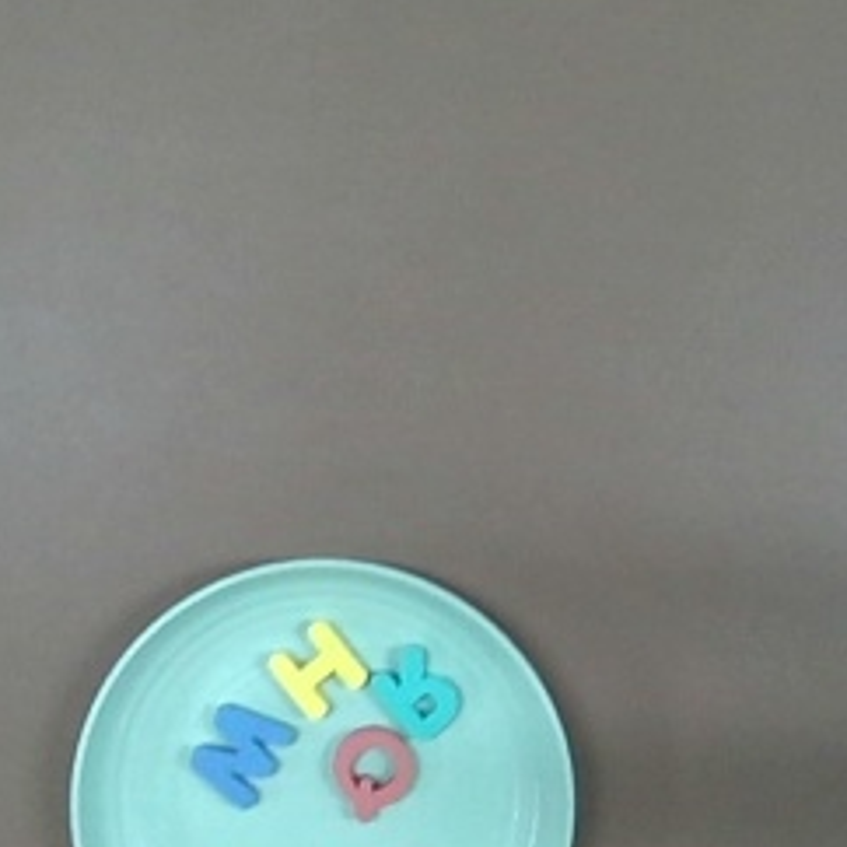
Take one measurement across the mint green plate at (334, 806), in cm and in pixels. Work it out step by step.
Actual size ≈ 19.9 cm
Edges: (71, 806), (572, 806)
Apparent size = 572 - 71 = 501 px
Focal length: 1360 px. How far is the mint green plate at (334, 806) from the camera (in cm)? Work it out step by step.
Distance = focal length * actual size / apparent size = 1360 * 19.9 / 501 = 54.0 cm
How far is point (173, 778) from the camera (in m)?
0.555
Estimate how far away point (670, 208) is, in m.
0.545
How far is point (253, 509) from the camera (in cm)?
55.1
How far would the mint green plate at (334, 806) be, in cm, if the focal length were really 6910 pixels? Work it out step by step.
Distance = focal length * actual size / apparent size = 6910 * 19.9 / 501 = 274.5 cm
